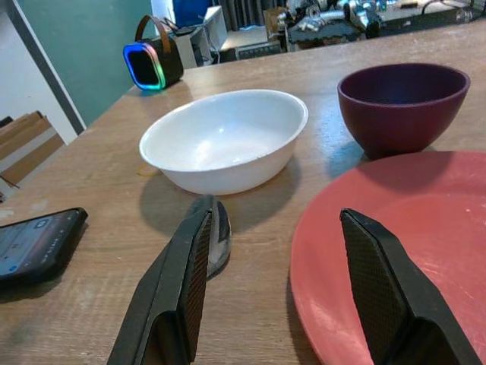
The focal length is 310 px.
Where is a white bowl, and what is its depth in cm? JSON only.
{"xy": [222, 144], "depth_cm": 33.7}
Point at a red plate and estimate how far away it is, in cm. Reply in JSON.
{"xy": [426, 195], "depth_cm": 22.0}
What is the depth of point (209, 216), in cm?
9.8
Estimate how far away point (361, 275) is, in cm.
9.0
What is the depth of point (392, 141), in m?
0.242
